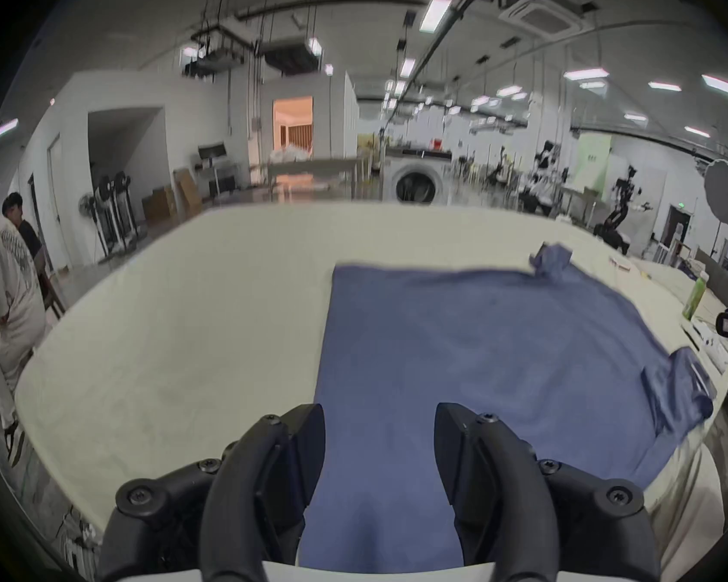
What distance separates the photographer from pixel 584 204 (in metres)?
3.85

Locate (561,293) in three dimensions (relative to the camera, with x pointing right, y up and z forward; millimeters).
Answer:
(434, -2, 425)

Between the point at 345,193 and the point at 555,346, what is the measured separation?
4673mm

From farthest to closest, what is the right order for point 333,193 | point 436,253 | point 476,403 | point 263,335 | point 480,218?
point 333,193 → point 480,218 → point 436,253 → point 263,335 → point 476,403

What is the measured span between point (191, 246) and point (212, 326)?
1.508ft

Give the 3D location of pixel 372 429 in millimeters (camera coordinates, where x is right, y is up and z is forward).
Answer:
(7, -142, 224)

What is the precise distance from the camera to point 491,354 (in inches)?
11.94

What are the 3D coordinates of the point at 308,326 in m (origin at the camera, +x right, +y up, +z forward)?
(-0.082, -0.052, 0.355)

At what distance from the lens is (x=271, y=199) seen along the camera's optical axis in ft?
6.99

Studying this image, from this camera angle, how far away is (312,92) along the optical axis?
501.3 centimetres

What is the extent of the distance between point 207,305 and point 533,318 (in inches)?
22.97

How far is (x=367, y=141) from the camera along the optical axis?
22.193 ft

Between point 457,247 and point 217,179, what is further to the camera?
point 217,179

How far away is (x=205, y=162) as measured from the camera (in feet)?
14.34

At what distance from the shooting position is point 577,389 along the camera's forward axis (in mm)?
233

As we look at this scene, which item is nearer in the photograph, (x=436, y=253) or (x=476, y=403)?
(x=476, y=403)

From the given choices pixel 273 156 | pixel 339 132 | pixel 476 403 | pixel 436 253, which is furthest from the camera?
pixel 339 132

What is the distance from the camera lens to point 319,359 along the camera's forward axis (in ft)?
0.99

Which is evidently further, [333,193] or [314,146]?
[314,146]

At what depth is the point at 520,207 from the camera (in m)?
4.30

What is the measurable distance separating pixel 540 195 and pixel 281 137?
21.738 feet

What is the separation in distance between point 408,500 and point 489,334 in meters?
0.26

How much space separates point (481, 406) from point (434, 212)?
837 mm
